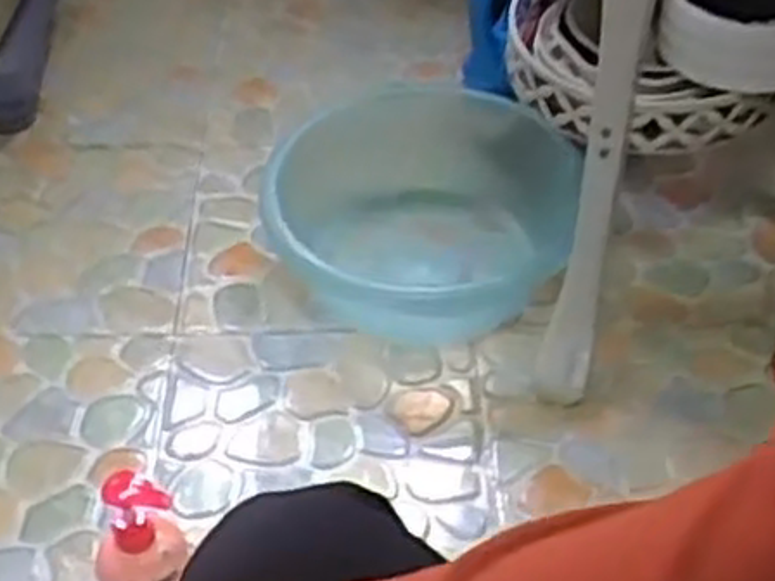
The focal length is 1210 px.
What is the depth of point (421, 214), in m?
1.24
